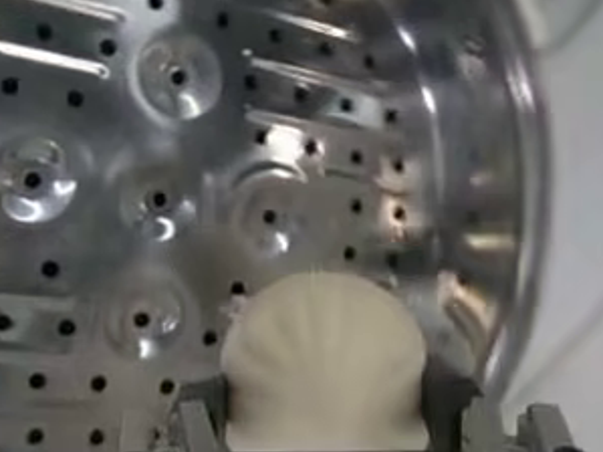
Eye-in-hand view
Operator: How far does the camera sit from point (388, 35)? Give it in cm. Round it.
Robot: 31 centimeters
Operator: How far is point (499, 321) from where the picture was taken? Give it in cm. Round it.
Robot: 28 centimeters
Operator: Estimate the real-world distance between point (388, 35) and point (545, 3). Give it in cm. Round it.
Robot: 29 centimeters
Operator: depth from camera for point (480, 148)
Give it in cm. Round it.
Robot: 29 centimeters
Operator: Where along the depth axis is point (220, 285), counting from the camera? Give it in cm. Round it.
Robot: 29 centimeters
